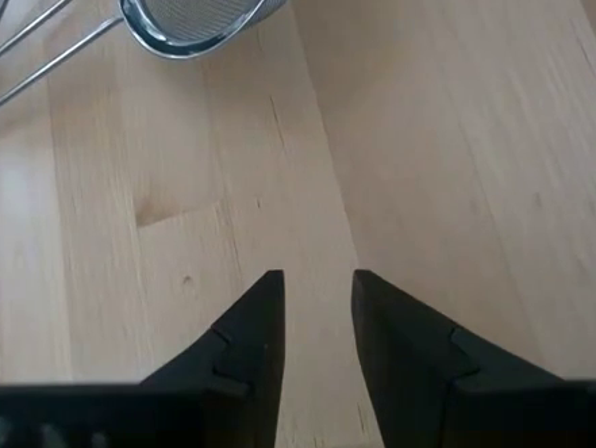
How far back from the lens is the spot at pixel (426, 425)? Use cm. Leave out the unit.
6.9
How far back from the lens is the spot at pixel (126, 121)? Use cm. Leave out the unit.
20.1
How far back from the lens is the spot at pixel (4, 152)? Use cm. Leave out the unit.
22.9
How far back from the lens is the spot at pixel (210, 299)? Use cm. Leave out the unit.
17.1
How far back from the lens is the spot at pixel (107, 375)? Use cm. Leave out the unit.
18.3
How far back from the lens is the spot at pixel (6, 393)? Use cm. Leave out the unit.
3.3
